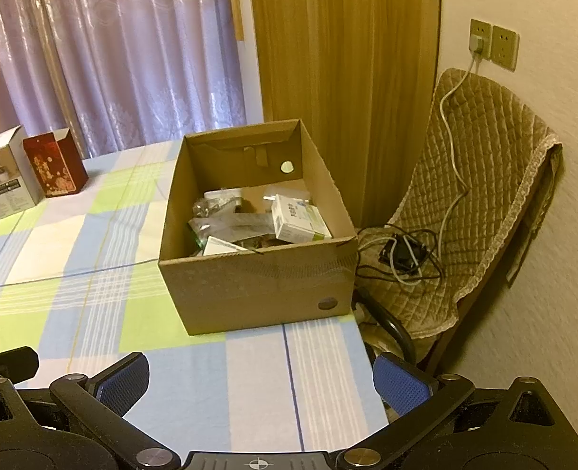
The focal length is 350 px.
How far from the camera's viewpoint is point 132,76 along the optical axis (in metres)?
1.476

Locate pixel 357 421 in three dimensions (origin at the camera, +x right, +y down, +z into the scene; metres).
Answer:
(0.076, 0.193, 0.331)

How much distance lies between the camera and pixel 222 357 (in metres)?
0.400

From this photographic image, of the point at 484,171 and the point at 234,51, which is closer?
the point at 484,171

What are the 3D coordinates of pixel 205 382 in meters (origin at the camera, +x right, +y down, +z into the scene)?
(-0.094, 0.168, 0.375)

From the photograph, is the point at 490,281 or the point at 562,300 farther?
the point at 490,281

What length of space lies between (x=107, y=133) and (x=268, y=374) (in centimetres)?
165.0

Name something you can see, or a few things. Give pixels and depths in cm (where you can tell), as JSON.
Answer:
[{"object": "quilted brown cover", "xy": [475, 187], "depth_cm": 71.3}, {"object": "wall socket", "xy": [482, 39], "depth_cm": 63.9}, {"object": "white cable", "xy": [450, 131]}]

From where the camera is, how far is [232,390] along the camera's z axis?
0.366 m

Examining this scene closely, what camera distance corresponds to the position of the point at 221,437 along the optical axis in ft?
1.058

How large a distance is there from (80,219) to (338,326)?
55.1 cm

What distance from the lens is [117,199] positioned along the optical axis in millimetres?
682

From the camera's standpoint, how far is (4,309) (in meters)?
0.459

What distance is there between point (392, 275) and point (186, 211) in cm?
59.1

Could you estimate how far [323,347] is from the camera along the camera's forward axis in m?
0.405

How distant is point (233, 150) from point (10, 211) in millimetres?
580

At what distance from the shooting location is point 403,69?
0.863 metres
